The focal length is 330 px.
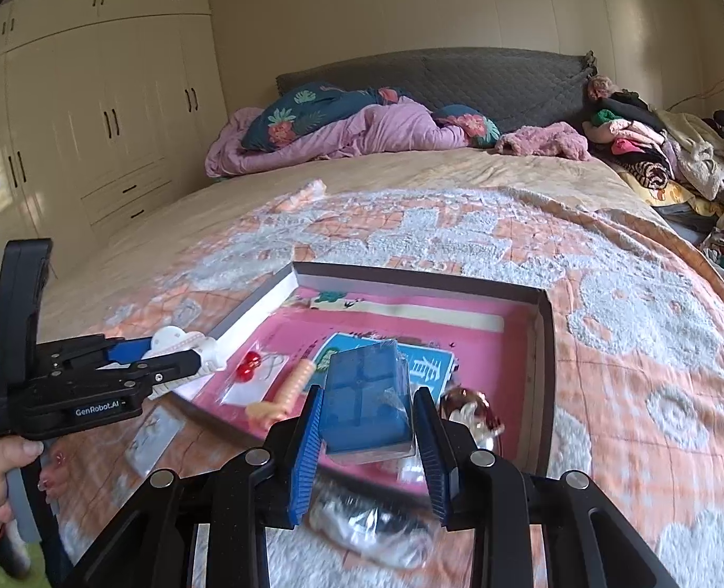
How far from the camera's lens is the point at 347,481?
16.1cm

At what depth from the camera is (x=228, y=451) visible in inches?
8.57

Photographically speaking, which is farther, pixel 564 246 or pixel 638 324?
pixel 564 246

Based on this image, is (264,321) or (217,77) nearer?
(264,321)

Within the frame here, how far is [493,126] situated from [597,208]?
0.882m

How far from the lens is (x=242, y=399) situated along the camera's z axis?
25.1cm

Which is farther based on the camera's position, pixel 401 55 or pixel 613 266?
pixel 401 55

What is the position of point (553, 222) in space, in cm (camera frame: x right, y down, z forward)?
(35.6, -14.0, 52.0)

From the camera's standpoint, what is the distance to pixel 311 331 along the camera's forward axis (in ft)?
1.091

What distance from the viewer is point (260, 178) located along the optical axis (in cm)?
130.1

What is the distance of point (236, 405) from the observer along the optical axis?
24.7cm

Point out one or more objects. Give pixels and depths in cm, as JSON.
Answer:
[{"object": "small blue plastic-wrapped box", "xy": [365, 400], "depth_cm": 10.3}]

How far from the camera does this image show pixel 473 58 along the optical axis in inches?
57.60

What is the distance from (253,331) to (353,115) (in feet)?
4.478

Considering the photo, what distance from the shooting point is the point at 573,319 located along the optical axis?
29.0 cm

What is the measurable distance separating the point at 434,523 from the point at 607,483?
0.397ft

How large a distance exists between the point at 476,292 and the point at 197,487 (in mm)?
303

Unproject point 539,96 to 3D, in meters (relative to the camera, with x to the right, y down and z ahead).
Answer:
(0.989, -1.148, 1.384)
